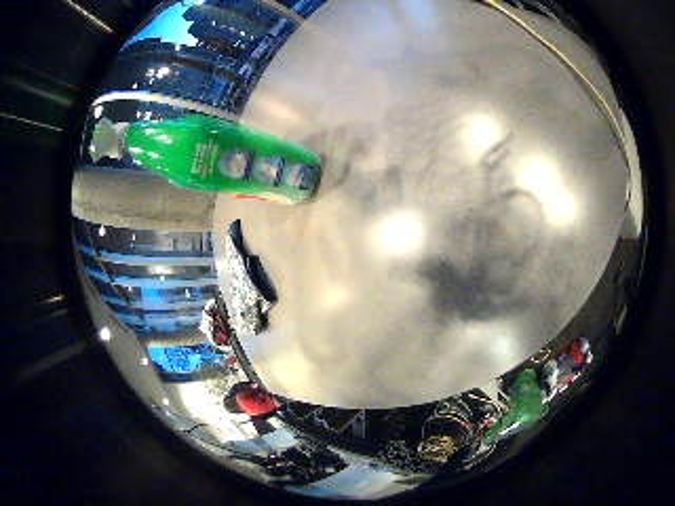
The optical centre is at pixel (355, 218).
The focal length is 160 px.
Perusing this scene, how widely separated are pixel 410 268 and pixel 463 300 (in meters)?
0.046

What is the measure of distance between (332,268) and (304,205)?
0.276ft

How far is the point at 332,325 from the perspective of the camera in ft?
0.505

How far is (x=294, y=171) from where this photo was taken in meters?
0.142

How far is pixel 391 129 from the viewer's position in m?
0.133

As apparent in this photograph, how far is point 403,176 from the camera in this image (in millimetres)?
124

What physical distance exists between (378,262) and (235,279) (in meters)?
0.330

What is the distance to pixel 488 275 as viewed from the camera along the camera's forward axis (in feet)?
0.272

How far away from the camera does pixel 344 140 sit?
0.534ft

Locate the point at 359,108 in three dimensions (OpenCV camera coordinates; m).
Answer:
(-0.001, -0.114, 0.156)

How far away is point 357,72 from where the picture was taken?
164 millimetres

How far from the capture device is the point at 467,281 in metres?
0.090

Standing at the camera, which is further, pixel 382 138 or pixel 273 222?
pixel 273 222

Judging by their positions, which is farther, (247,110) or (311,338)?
(247,110)

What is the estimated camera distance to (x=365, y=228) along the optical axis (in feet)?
0.458

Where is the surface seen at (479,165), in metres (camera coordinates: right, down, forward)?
(0.083, -0.032, 0.092)

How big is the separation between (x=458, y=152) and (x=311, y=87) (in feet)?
0.857

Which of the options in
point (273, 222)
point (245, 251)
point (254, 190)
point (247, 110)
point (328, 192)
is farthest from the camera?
point (247, 110)

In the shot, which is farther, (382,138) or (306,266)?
(306,266)

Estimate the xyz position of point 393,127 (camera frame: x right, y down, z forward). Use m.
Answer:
(0.030, -0.076, 0.132)

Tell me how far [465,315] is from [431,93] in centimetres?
18.0

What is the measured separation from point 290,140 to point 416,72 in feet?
0.674

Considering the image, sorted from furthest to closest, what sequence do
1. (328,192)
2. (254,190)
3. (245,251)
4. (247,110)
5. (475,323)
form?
(247,110)
(245,251)
(328,192)
(254,190)
(475,323)
